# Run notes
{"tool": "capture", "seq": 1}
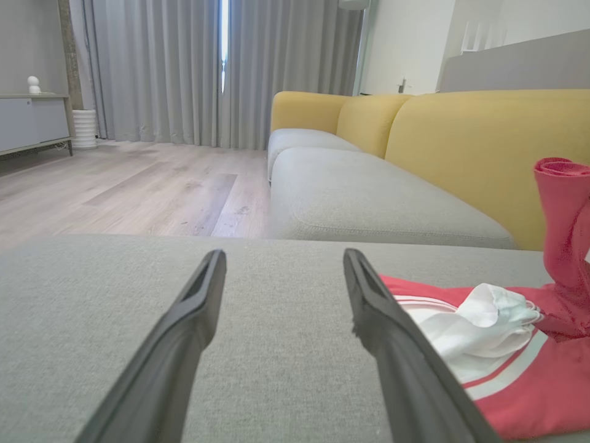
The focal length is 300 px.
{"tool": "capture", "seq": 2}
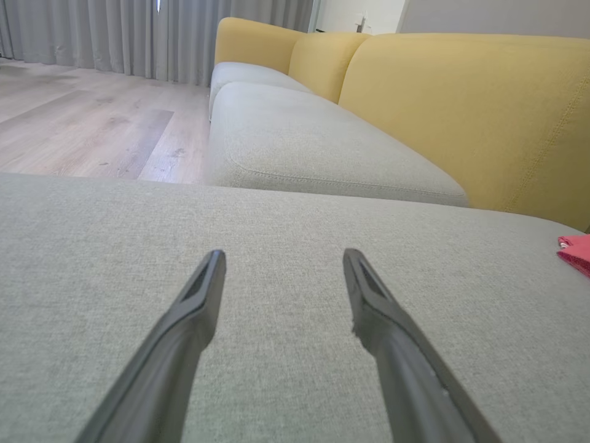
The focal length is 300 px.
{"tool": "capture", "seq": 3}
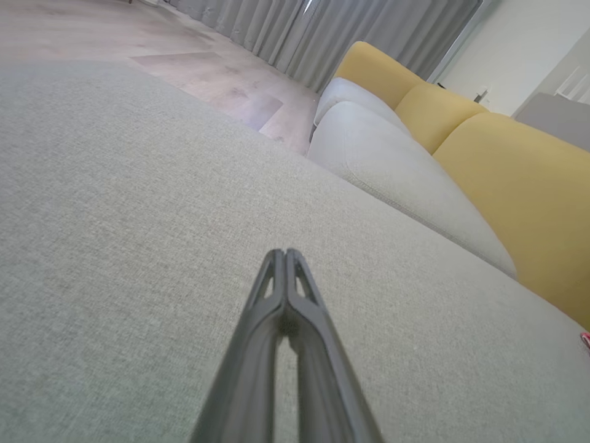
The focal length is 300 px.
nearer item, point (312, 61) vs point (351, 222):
point (351, 222)
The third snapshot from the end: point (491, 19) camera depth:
1.64 metres
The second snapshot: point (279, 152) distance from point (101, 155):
1.03 metres
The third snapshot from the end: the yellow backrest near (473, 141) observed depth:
0.96 metres
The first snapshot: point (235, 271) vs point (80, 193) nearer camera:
point (235, 271)
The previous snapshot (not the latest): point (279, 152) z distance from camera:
0.57 metres
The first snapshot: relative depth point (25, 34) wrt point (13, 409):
2.10 metres
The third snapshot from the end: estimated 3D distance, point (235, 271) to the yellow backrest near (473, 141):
0.93 metres
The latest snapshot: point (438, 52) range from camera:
3.22 metres
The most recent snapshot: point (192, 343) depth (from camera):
0.15 metres
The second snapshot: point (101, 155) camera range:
1.23 metres
